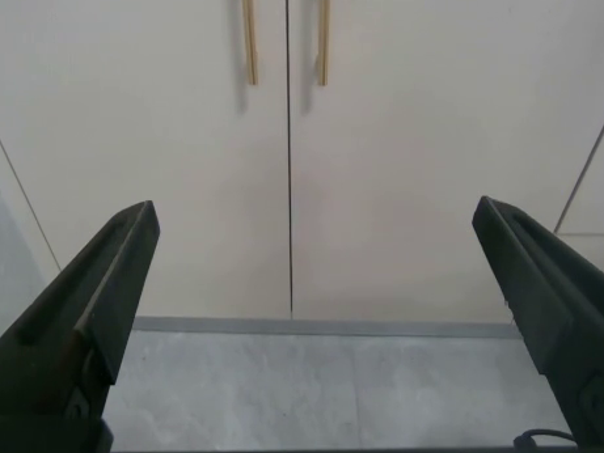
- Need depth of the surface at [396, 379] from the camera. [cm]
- 78.3 centimetres
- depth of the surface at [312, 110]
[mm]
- 518 millimetres
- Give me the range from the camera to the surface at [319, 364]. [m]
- 0.800 metres
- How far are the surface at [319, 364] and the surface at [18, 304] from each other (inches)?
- 20.3 inches
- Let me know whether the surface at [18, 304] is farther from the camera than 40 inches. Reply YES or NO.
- NO
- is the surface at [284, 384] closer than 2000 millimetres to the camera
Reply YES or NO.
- YES
